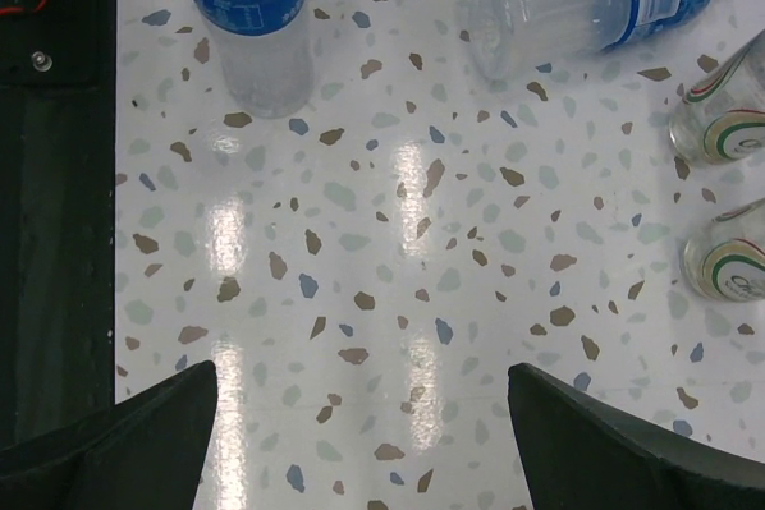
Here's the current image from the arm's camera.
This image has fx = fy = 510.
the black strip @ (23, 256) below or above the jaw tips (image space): above
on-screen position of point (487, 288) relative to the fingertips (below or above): above
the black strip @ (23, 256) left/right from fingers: 240 mm to the left
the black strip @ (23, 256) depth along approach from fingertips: 173 mm
